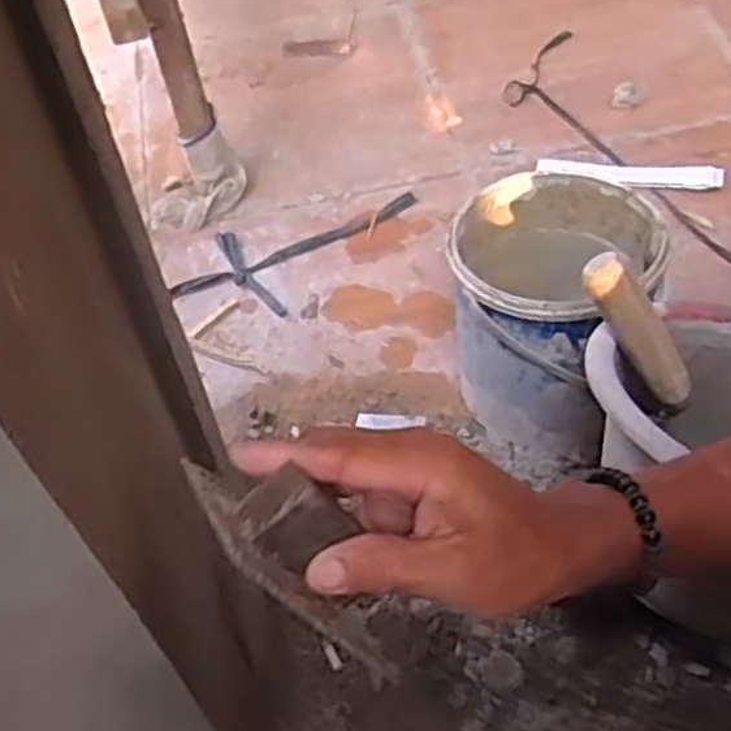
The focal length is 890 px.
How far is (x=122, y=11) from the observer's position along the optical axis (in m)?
0.884

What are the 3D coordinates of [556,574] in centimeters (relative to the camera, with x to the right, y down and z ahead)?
(7.8, 8.6, 36.4)

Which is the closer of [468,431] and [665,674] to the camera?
[665,674]

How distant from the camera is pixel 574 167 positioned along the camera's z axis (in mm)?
1045

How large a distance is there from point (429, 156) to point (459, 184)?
0.071m

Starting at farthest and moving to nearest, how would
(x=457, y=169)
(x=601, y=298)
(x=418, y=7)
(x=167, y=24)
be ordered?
1. (x=418, y=7)
2. (x=457, y=169)
3. (x=167, y=24)
4. (x=601, y=298)

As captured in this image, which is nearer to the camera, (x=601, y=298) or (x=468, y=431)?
(x=601, y=298)

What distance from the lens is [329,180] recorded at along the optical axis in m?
1.093

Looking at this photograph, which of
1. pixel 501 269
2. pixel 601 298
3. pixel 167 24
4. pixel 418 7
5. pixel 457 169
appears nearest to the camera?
pixel 601 298

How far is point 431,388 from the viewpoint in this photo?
886 millimetres

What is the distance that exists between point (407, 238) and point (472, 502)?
0.704 m

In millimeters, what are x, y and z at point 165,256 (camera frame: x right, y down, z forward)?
(-232, -126, 1042)

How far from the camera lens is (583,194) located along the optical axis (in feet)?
2.646

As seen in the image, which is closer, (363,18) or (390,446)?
(390,446)

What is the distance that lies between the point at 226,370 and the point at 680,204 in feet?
1.747

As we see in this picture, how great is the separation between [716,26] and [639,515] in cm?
100.7

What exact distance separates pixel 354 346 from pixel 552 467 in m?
0.253

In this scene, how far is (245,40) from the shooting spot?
128.8 centimetres

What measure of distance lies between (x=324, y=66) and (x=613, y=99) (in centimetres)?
38.7

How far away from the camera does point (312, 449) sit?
0.343 m

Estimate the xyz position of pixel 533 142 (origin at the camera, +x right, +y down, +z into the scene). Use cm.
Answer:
(20.7, -27.4, 110.2)

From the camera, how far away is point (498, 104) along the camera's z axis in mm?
1139

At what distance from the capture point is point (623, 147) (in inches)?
42.29
